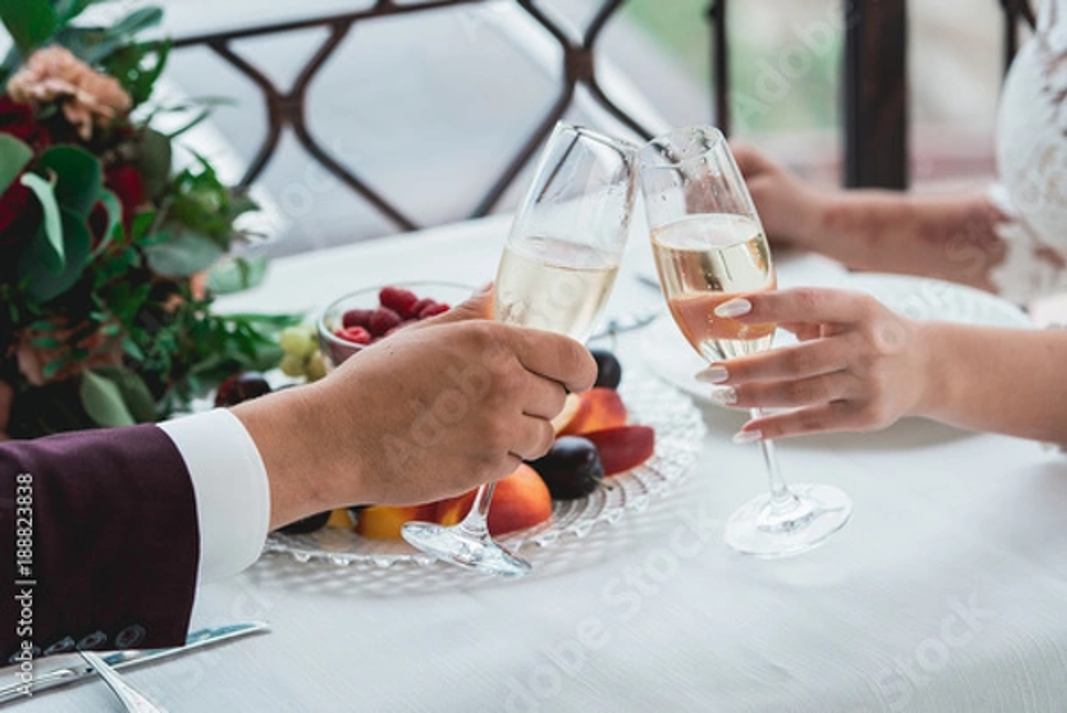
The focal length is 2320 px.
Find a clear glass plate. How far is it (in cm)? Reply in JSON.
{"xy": [564, 514], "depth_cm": 126.6}
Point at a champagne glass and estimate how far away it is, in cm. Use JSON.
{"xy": [552, 290], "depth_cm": 118.9}
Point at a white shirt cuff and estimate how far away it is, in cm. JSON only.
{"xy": [224, 489], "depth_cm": 112.5}
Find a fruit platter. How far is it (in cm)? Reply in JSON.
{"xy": [529, 500], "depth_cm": 125.1}
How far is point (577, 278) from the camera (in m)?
1.189
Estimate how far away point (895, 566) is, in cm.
121.0
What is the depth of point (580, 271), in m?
1.188
